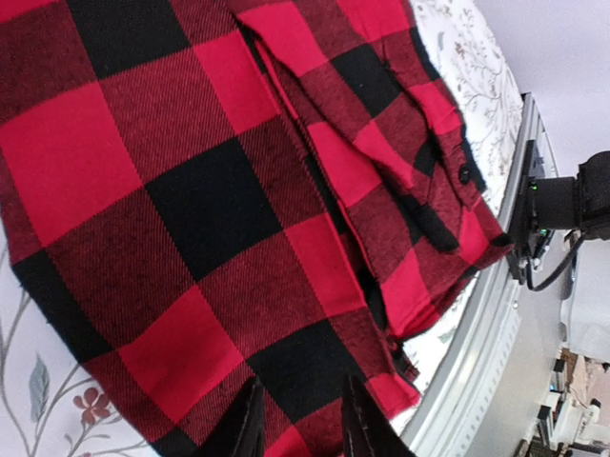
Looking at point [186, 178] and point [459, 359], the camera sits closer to point [186, 178].
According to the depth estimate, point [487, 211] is 20.7 cm from the camera.
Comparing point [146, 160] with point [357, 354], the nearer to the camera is point [146, 160].
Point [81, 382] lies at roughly 9.0 cm from the camera.
